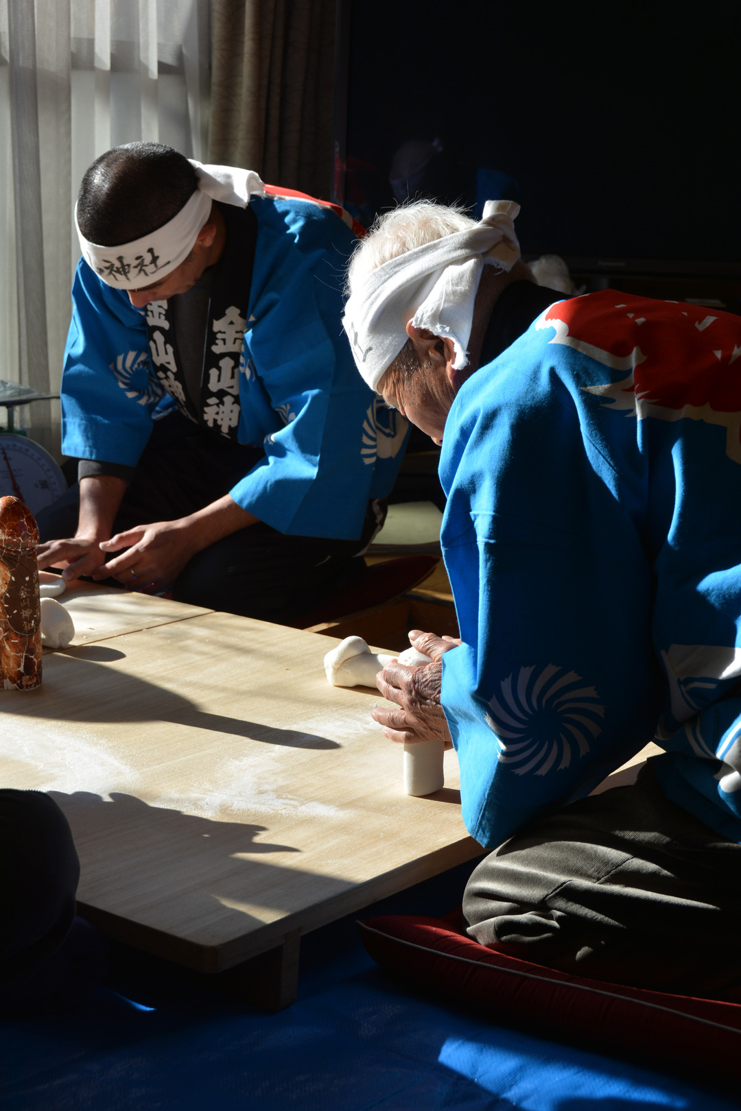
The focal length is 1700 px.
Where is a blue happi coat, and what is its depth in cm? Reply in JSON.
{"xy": [274, 381], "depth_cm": 245.2}
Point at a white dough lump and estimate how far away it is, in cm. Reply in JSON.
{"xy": [363, 662], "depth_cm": 190.2}
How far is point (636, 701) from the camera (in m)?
1.492
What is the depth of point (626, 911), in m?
1.467
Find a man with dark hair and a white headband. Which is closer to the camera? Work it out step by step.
Man with dark hair: at (215, 393), depth ≈ 255.5 cm
White headband: at (170, 234), depth ≈ 228.8 cm
Compare the depths: 228.8 < 255.5
Closer to the camera: white headband
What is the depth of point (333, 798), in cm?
165.8
